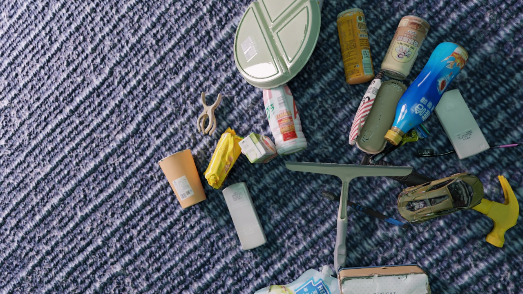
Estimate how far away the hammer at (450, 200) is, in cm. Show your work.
Edges: (397, 202), (518, 212)
Physical size across the line of sight ≈ 24.1 cm
Size in pixels = √((518 - 397)² + (212 - 202)²) = 121 px
Focal length ≈ 370 px
Depth = focal length × physical size / size in pixels = 370 × 24.1 / 121 = 73.7 cm
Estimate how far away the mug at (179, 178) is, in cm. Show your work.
Edges: (173, 154), (194, 204)
Physical size across the line of sight ≈ 12.6 cm
Size in pixels = √((194 - 173)² + (204 - 154)²) = 54 px
Depth = focal length × physical size / size in pixels = 370 × 12.6 / 54 = 86.3 cm
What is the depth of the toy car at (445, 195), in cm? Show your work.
Edges: (398, 210), (483, 186)
Physical size across the line of sight ≈ 16.7 cm
Size in pixels = √((483 - 398)² + (210 - 186)²) = 88 px
Depth = focal length × physical size / size in pixels = 370 × 16.7 / 88 = 70.2 cm
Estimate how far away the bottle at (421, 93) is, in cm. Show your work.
Edges: (458, 44), (389, 143)
Physical size across the line of sight ≈ 23.3 cm
Size in pixels = √((458 - 389)² + (143 - 44)²) = 121 px
Depth = focal length × physical size / size in pixels = 370 × 23.3 / 121 = 71.2 cm
